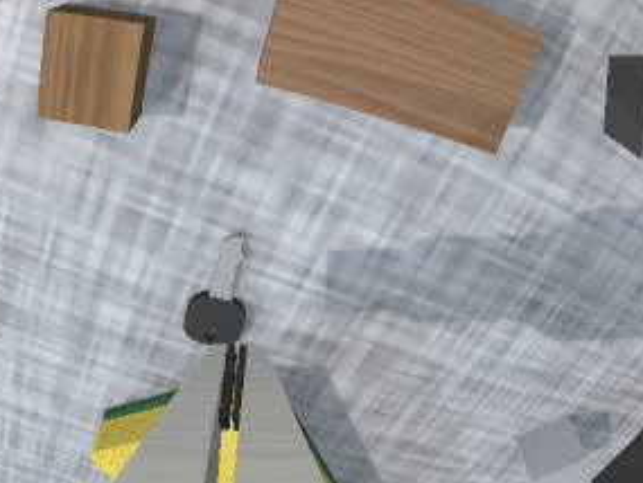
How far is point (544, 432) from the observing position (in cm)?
23.4

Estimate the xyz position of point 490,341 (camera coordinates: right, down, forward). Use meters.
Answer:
(0.065, 0.038, 0.210)

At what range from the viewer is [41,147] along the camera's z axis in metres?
0.161

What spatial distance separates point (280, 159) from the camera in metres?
0.169

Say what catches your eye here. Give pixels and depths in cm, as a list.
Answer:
- cube (553, 461): 22.0 cm
- key (217, 301): 18.8 cm
- block (93, 66): 13.5 cm

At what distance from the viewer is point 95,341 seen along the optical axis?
19.8cm

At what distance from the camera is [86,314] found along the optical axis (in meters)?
0.192

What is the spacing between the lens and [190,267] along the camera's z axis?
0.608 ft

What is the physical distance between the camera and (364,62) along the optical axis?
13.1cm

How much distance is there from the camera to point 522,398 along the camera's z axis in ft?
0.747
